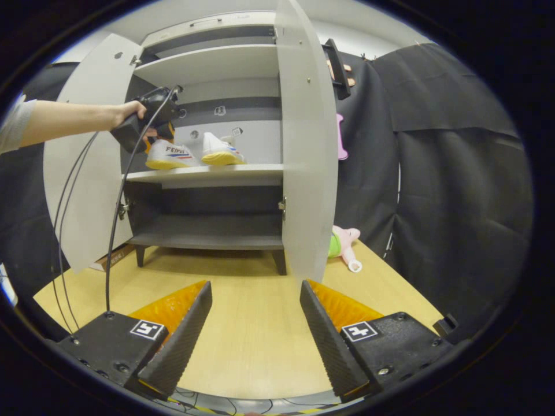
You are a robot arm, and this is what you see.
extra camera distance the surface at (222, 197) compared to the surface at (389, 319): 24.9 in
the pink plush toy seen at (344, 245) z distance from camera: 25.4 in
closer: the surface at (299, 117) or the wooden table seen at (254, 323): the surface at (299, 117)
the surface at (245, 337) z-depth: 10.8 in
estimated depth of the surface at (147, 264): 18.7 in
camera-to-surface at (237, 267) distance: 20.8 in
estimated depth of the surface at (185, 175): 17.4 in
